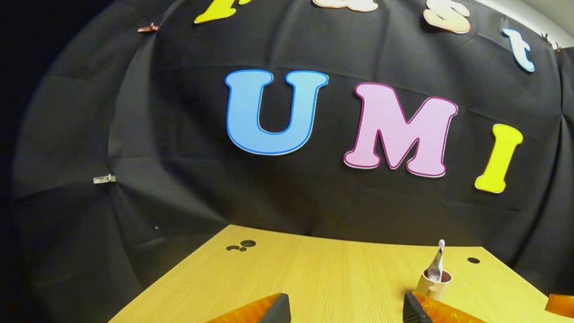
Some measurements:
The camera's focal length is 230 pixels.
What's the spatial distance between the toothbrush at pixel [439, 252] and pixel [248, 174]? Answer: approx. 598 mm
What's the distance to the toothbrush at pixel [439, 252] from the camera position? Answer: approx. 359 mm
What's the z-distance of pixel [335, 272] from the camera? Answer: approx. 530 mm
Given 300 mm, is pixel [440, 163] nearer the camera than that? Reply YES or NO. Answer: NO
